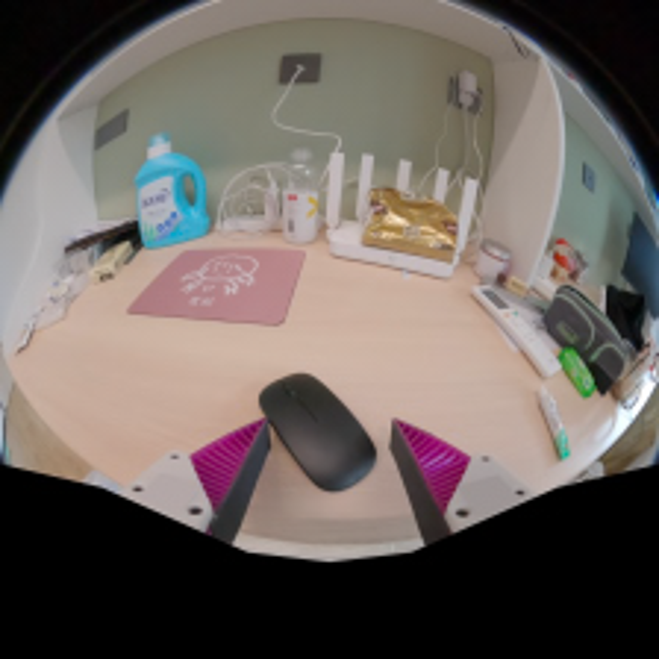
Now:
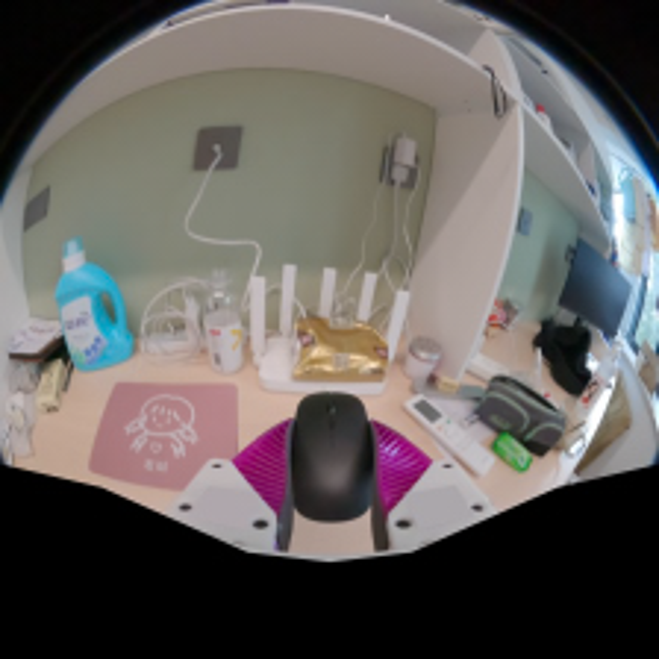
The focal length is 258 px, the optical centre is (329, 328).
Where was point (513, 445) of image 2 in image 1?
[578, 363]
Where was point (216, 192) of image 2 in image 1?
[300, 99]
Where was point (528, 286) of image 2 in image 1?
[595, 247]
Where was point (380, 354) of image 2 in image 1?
[450, 230]
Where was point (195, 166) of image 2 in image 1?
[280, 80]
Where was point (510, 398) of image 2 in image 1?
[577, 304]
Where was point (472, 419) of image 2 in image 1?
[539, 324]
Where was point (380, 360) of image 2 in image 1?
[450, 236]
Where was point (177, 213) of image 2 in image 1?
[265, 114]
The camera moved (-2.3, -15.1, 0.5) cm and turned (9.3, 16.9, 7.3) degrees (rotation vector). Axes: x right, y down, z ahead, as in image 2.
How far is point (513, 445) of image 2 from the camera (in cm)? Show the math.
In image 1: (578, 363)
Lens distortion: too large to triangulate
Depth by eye ≈ 32.6 cm
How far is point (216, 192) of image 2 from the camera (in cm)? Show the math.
In image 1: (300, 99)
Lens distortion: too large to triangulate
Depth by eye ≈ 40.3 cm
